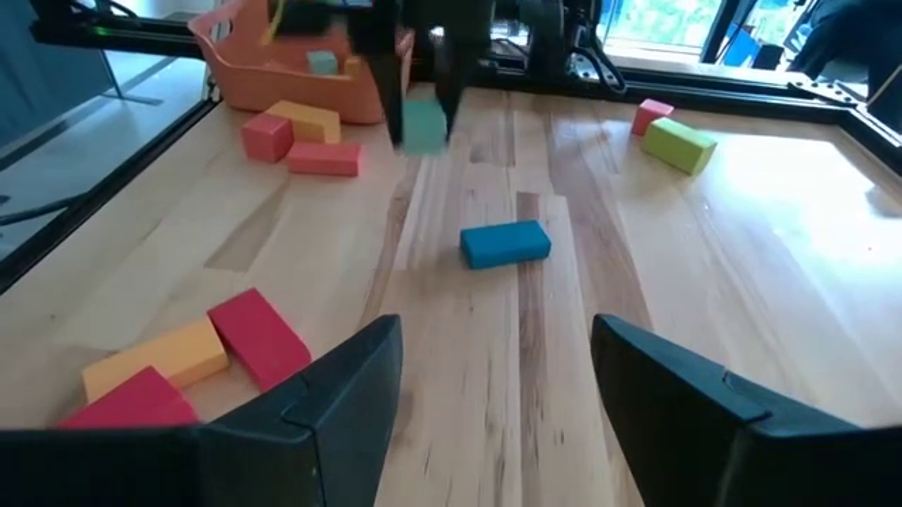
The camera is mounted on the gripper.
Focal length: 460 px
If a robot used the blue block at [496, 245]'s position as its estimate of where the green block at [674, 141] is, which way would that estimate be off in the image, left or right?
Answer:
left
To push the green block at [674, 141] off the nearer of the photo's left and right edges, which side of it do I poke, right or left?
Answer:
left
